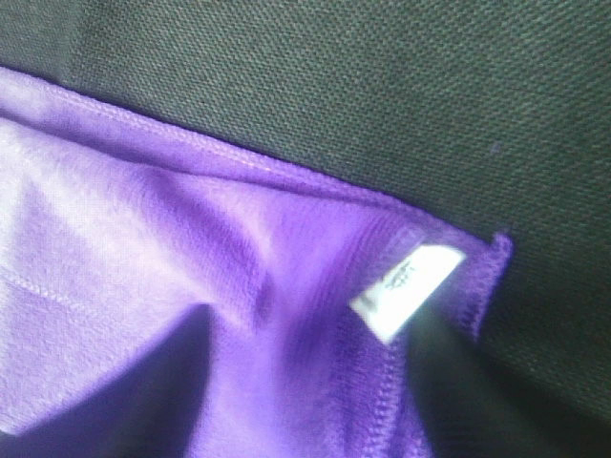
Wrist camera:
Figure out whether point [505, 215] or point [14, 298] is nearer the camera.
Point [505, 215].

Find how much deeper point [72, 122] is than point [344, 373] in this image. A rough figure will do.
Roughly 4cm.

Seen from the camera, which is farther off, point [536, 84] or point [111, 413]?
Point [536, 84].

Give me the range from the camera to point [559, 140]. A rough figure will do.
Roughly 11cm.

